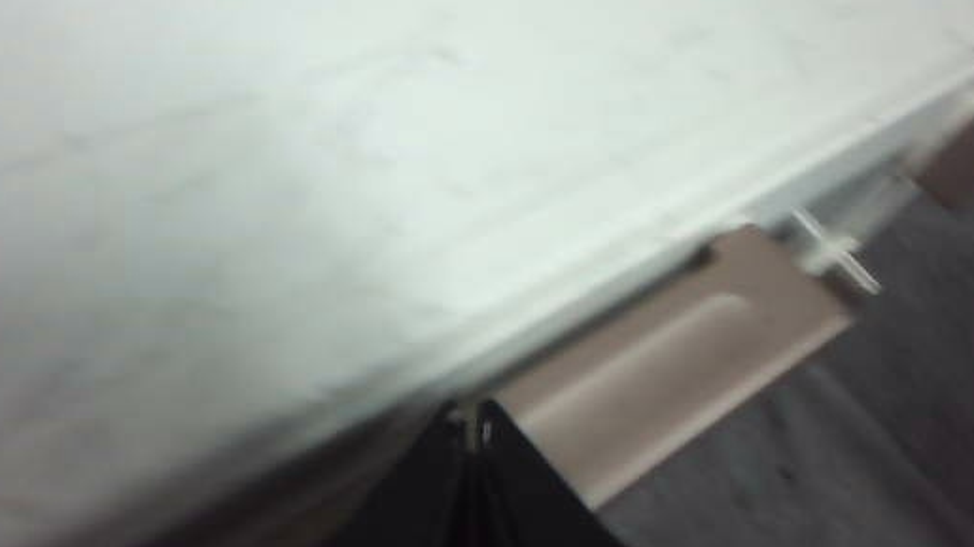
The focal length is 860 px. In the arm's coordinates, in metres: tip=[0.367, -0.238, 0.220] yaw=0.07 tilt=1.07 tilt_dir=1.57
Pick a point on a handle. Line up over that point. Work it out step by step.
Handle: at (685, 364)
Spot straight below the gripper: (471, 396)
Error right in the picture ≈ 0.036 m
Error up in the picture ≈ 0.010 m
Picture right, in the arm's axes = (cos(yaw), sin(yaw)) = (cos(0.07), sin(0.07)) = (0.998, 0.070)
Picture up, in the arm's axes = (-sin(yaw), cos(yaw)) = (-0.070, 0.998)
Move = error right × picture right + error up × picture up = 0.036 × (0.998, 0.070) + 0.010 × (-0.070, 0.998) = (0.035, 0.013) m
Goal = tip + move = (0.367, -0.238) + (0.035, 0.013) = (0.402, -0.225) m
Length of the move = √(0.035² + 0.013²) = 0.037 m
Already lined up (within 0.02 m)? 0.037 ≥ 0.02, so no
